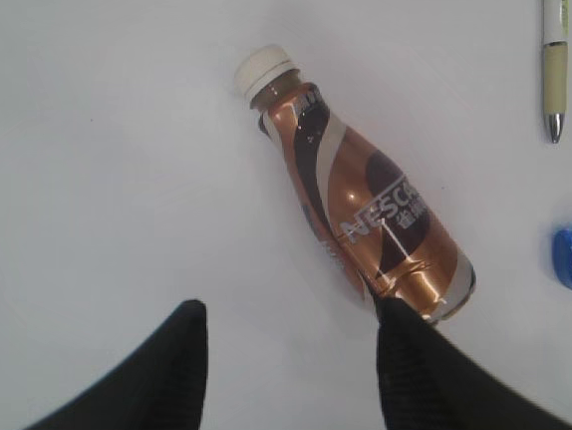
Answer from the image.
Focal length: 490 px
Question: The pen @ (557, 4) doesn't move. Which way, right or left, does the coffee bottle @ (369, 216) need to travel in the image to reach it? Format: JSON
Answer: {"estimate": "right"}

Question: In the picture, does the path from the pen @ (557, 4) to the coffee bottle @ (369, 216) go down or up? Format: JSON
Answer: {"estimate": "down"}

